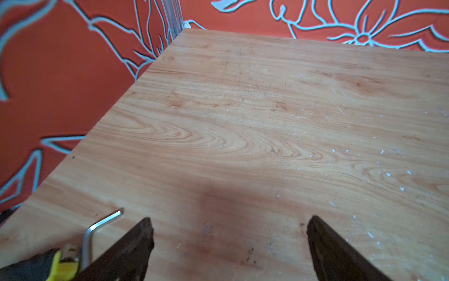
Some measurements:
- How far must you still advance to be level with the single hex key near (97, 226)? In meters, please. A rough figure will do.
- 0.05 meters.
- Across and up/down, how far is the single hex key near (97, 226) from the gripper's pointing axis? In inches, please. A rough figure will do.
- 6 inches to the left; 3 inches down.
